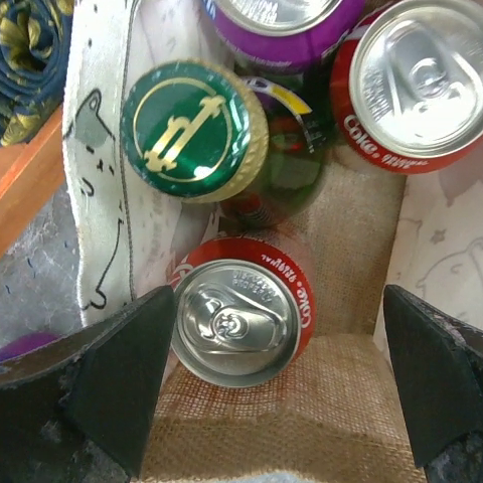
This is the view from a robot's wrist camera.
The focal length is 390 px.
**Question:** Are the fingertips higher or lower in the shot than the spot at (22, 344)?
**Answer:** The fingertips are higher in the shot.

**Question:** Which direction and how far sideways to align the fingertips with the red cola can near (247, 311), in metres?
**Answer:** 0.011 m to the left or so.

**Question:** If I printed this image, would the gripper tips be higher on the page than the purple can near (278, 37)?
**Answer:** No.

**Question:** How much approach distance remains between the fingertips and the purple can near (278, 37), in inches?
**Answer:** 2.5 in forward.

